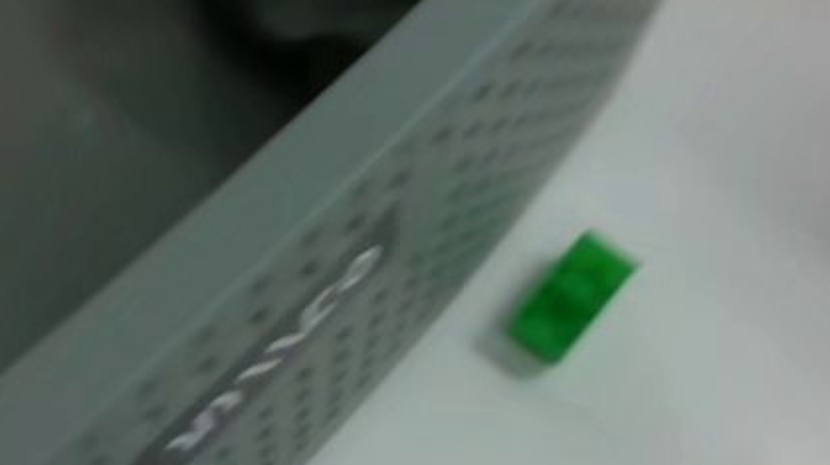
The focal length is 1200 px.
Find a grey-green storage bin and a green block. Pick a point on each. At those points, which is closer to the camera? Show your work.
Grey-green storage bin: pixel (260, 390), depth ~ 19.7 cm
Green block: pixel (573, 295), depth ~ 29.8 cm
Compare the depths: 19.7 < 29.8
Closer to the camera: grey-green storage bin
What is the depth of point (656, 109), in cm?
33.3
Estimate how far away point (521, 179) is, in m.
0.259
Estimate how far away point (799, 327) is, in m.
0.310
